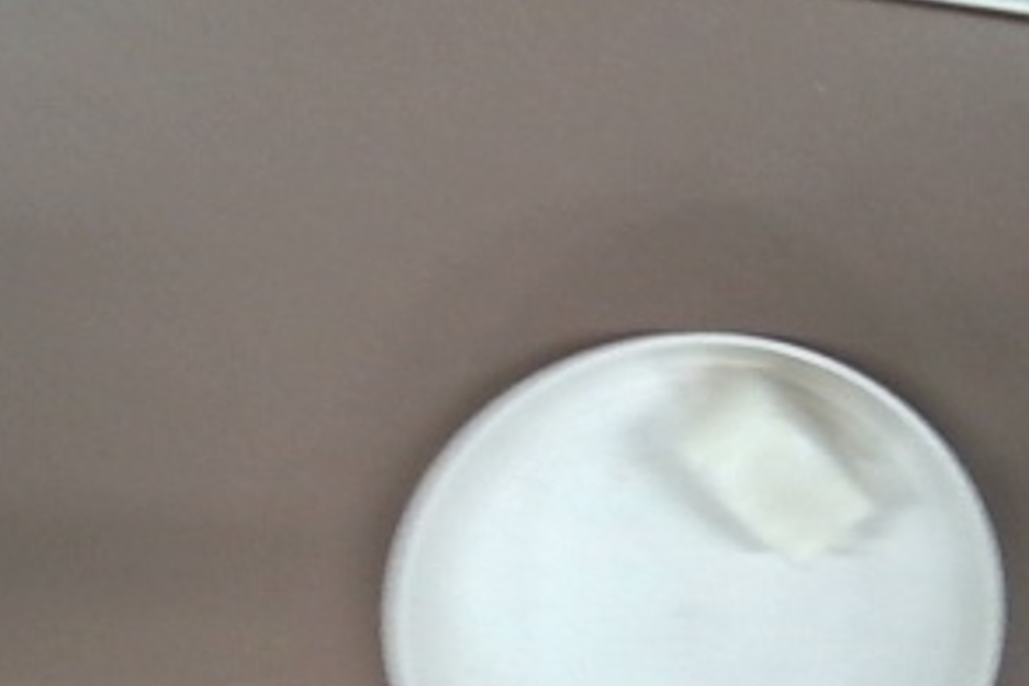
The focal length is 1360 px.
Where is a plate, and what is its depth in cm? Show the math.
Position in the image: (698, 582)
Edges: (383, 614), (1002, 614)
Span in pixels = 1002 - 383 = 619 px
Actual span ≈ 20.3 cm
Distance = focal length × actual span / span in pixels = 1360 × 20.3 / 619 = 44.6 cm
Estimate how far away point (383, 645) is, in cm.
47.3
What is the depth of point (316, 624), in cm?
47.1
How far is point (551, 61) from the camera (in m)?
0.408
